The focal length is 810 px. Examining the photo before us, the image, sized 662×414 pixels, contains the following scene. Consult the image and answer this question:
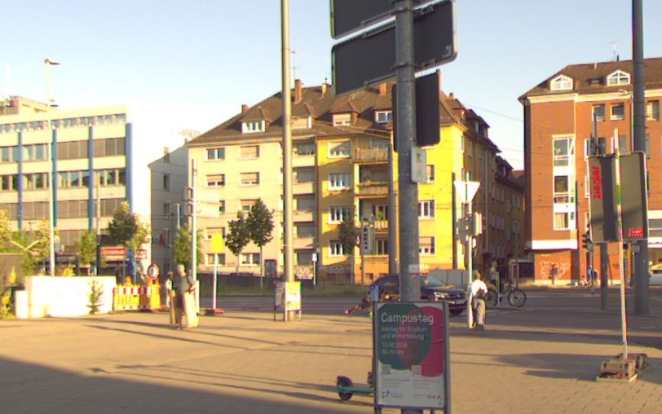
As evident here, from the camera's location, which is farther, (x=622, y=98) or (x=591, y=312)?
(x=622, y=98)

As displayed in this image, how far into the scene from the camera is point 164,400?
991 cm

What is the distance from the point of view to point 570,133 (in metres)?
72.0

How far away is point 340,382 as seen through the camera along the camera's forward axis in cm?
990

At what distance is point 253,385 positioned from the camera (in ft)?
36.5

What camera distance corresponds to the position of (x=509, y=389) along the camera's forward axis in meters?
9.92

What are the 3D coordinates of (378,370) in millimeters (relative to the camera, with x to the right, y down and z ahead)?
(415, 1334, 6783)

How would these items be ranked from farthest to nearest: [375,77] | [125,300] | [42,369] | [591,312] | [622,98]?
1. [622,98]
2. [125,300]
3. [591,312]
4. [42,369]
5. [375,77]

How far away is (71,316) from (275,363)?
1505 centimetres

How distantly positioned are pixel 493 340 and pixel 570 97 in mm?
58846

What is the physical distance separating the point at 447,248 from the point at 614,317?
5137cm

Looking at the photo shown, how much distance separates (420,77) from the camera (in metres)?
7.13

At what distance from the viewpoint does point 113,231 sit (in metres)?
52.8

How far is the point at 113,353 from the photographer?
54.0 feet

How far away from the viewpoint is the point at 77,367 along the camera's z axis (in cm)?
1398

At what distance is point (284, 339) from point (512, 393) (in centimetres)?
1075

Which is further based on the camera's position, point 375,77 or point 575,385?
point 575,385

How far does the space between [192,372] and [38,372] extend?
2.65 metres

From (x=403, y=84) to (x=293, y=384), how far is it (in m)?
5.41

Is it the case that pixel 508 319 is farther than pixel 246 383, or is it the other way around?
pixel 508 319

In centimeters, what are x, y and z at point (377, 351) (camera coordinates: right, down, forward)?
(41, 119, 687)

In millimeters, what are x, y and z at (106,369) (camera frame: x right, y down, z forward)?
(-3786, 2667, 13976)

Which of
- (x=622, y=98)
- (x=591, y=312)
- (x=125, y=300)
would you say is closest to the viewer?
(x=591, y=312)
